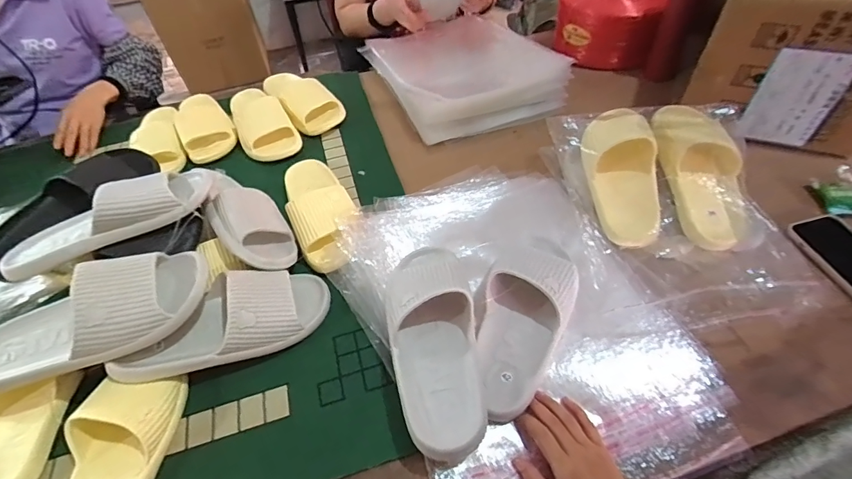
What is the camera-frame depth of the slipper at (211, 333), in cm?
52.8
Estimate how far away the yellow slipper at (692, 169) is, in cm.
61.7
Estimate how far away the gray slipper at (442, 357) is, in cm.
51.1
